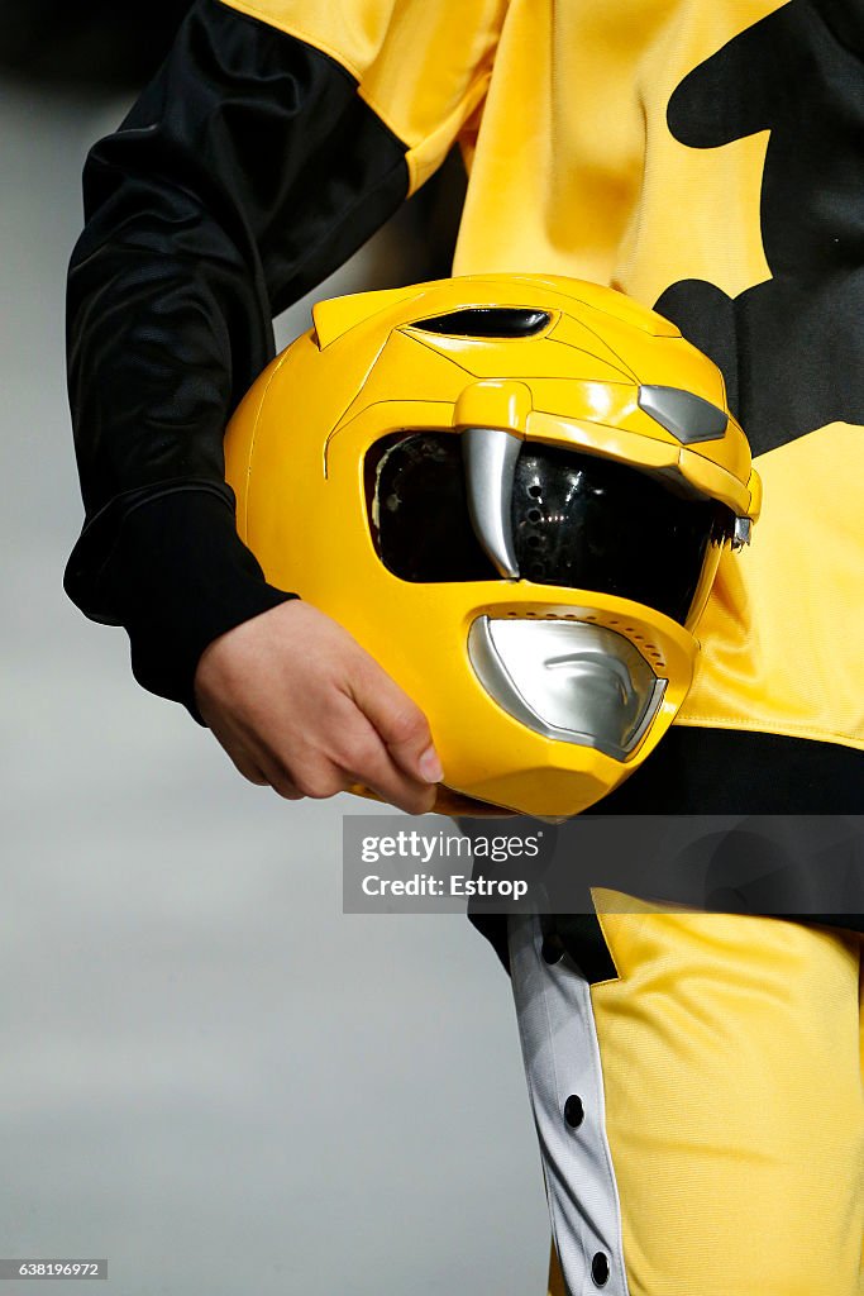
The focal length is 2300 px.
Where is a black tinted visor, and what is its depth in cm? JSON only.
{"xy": [545, 520], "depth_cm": 122.1}
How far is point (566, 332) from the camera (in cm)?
126.0
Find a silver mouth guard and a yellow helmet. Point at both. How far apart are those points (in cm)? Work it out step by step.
Silver mouth guard: pixel (566, 680), depth ≈ 122.7 cm
Yellow helmet: pixel (501, 517), depth ≈ 120.0 cm
Offset across the image ≈ 9.3 cm
Depth offset = 122.7 − 120.0 = 2.7 cm
Distance = √(offset across the image² + depth offset²) = √(9.3² + 2.7²) = 9.7 cm
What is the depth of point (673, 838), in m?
1.353
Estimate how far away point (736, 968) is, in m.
1.312
